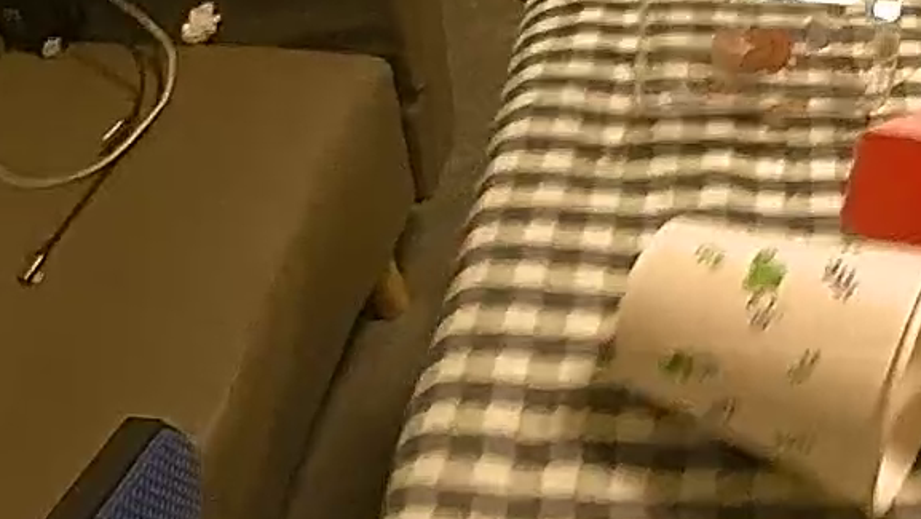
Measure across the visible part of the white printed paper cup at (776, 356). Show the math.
Actual span ~ 5.8 cm
Endpoints: (744, 446), (820, 236)
Span in pixels = sqrt((820 - 744)**2 + (446 - 236)**2) = 223 px
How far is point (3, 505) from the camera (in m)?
0.504
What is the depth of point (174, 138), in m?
0.753
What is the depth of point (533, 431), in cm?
28.8
